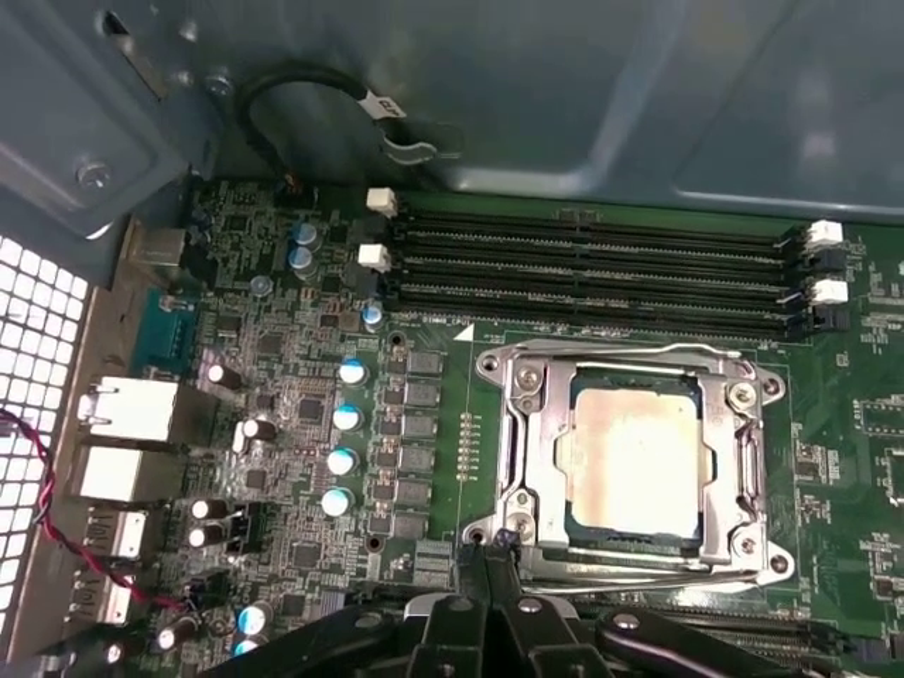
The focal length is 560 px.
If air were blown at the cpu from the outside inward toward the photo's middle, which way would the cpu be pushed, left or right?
left
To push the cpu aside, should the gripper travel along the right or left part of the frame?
right
